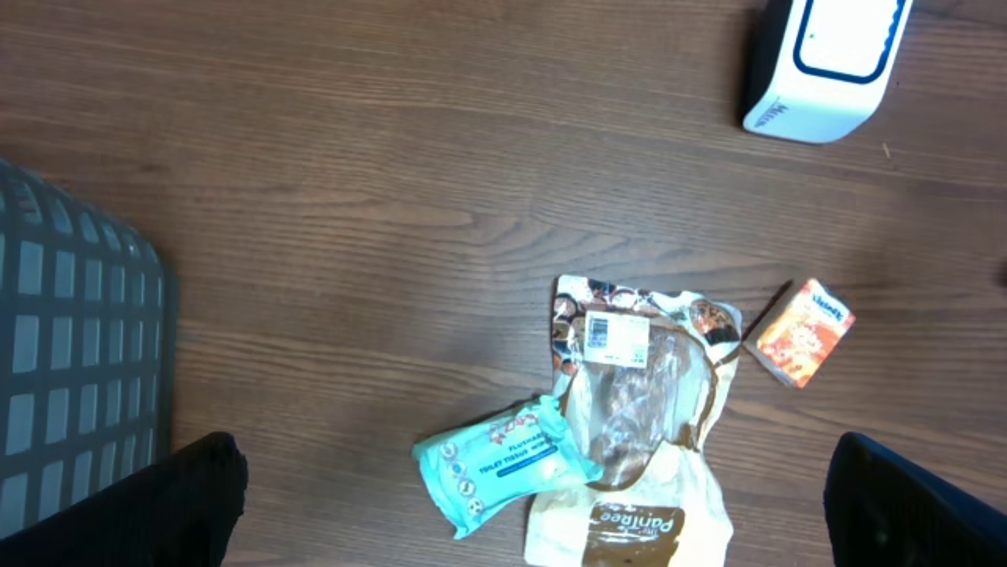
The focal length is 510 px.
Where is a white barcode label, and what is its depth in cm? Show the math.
Position in the image: (617, 339)
Edge pixels: (585, 335), (648, 343)
Apparent size = √((648 - 585)² + (343 - 335)²) = 64 px
Physical size ≈ 4.8 cm
Distance = focal length · physical size / apparent size = 510 · 4.8 / 64 = 38.2 cm
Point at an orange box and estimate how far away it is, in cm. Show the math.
Position in the image: (792, 340)
Edge pixels: (768, 369), (833, 296)
Apparent size = √((833 - 768)² + (369 - 296)²) = 98 px
Physical size ≈ 7.9 cm
Distance = focal length · physical size / apparent size = 510 · 7.9 / 98 = 41.1 cm
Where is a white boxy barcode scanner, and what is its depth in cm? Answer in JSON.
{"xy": [823, 57], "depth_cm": 38.3}
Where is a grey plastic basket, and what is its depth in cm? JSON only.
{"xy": [88, 285], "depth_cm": 28.5}
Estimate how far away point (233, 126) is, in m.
0.42
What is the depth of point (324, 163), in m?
0.42
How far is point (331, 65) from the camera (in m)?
0.43
